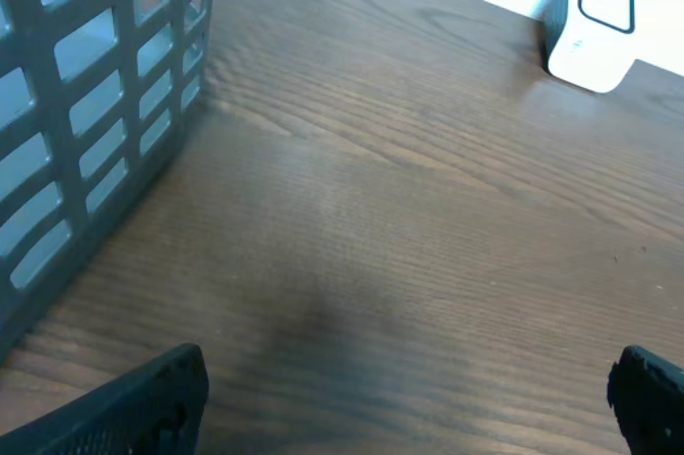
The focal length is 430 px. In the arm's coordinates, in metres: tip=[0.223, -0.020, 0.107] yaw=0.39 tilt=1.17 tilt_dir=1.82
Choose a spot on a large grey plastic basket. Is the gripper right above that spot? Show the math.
Large grey plastic basket: pixel (119, 32)
Going straight down, the gripper lands: below the image
Error right in the image ≈ -0.100 m
Error up in the image ≈ 0.102 m
Image right, in the arm's axes = (cos(yaw), sin(yaw)) = (cos(0.39), sin(0.39)) = (0.925, 0.380)
Image up, in the arm's axes = (-sin(yaw), cos(yaw)) = (-0.380, 0.925)
Move = error right × image right + error up × image up = -0.100 × (0.925, 0.380) + 0.102 × (-0.380, 0.925) = (-0.131, 0.056) m
Goal = tip + move = (0.223, -0.020) + (-0.131, 0.056) = (0.092, 0.036) m
Distance to move = √((-0.131)² + 0.056²) = 0.142 m
Lined up (within 0.02 m)? 0.142 ≥ 0.02, so no
